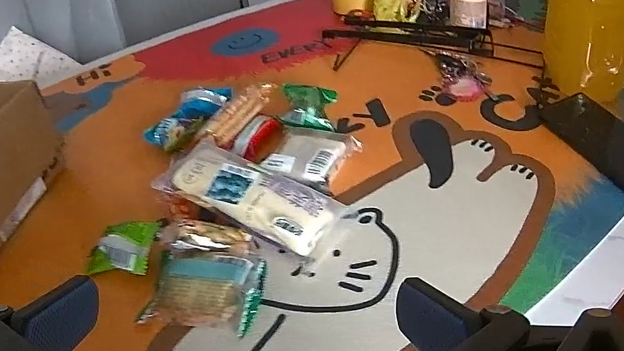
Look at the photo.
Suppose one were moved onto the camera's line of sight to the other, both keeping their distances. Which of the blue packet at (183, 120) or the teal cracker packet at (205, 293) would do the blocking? the teal cracker packet
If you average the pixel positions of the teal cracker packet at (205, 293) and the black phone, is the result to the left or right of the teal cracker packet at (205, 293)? right
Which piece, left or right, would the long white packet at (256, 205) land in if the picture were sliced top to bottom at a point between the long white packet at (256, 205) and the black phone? left
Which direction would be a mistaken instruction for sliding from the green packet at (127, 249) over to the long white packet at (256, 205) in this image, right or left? left
